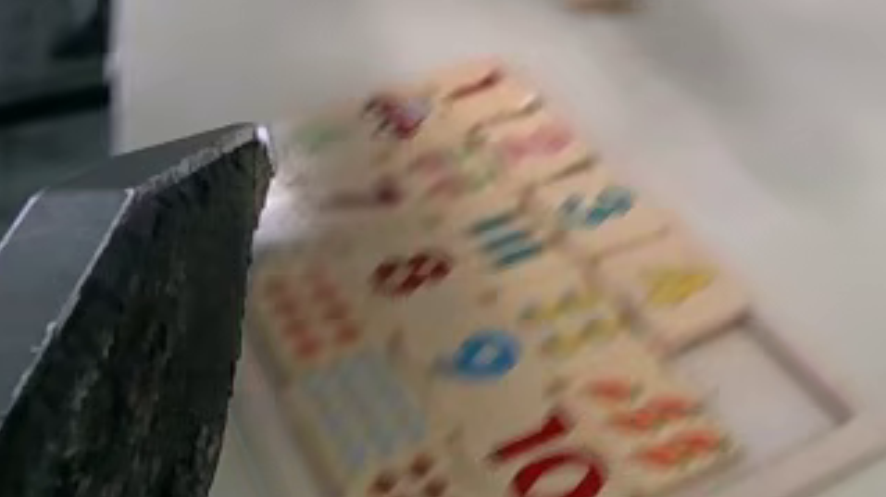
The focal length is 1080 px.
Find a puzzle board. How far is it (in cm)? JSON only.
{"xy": [520, 395], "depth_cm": 25.0}
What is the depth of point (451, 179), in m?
0.321
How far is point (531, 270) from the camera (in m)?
0.287
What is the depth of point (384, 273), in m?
0.287
